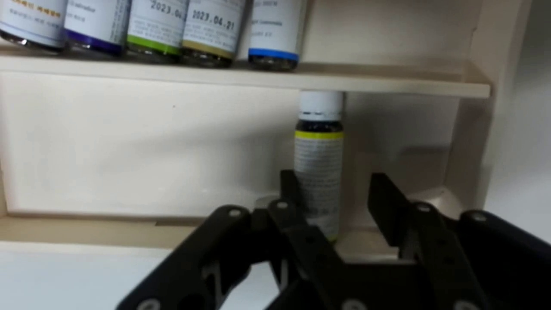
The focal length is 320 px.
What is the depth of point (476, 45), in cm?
15.8
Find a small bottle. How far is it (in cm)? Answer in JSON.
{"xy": [278, 15], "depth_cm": 13.6}
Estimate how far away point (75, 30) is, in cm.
13.6
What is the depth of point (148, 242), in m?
0.165
